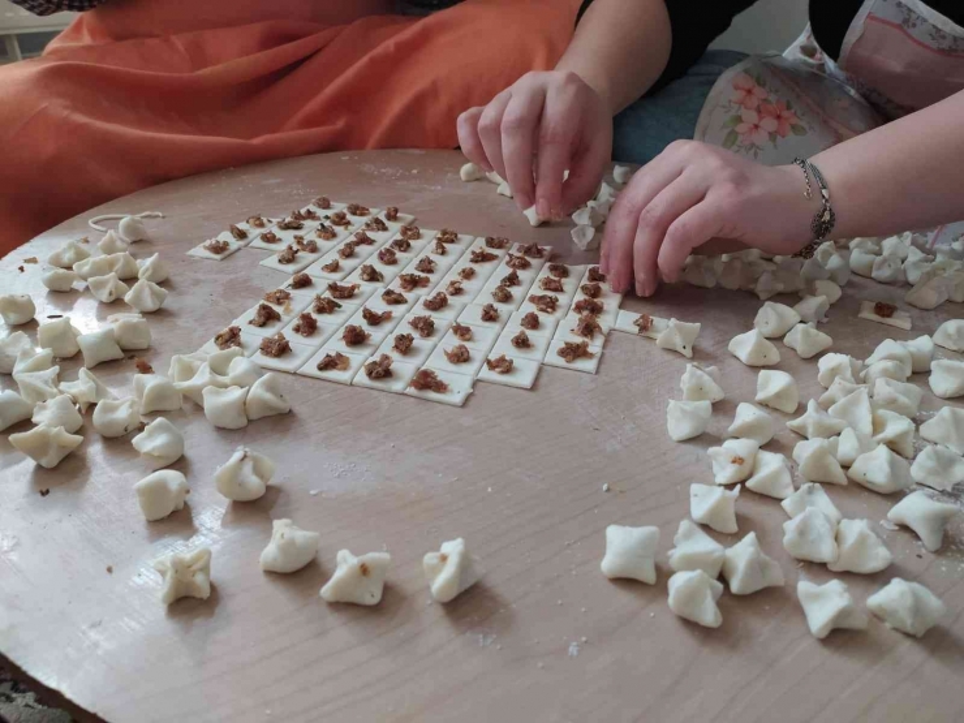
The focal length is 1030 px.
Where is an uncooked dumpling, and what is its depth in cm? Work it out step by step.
Pixel: (46, 444)
Endpoints: (11, 443), (80, 444)
Size in the image = √((80 - 11)² + (444 - 443)²) = 69 px
True size ≈ 3.4 cm
Depth = focal length × true size / size in the image = 1030 × 3.4 / 69 = 50.8 cm
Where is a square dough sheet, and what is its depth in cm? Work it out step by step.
Pixel: (451, 394)
Endpoints: (408, 395), (473, 386)
Size in the image = √((473 - 408)² + (395 - 386)²) = 66 px
True size ≈ 3.6 cm
Depth = focal length × true size / size in the image = 1030 × 3.6 / 66 = 56.2 cm
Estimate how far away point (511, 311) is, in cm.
63.9
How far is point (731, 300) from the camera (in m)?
0.666
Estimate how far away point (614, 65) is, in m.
0.793
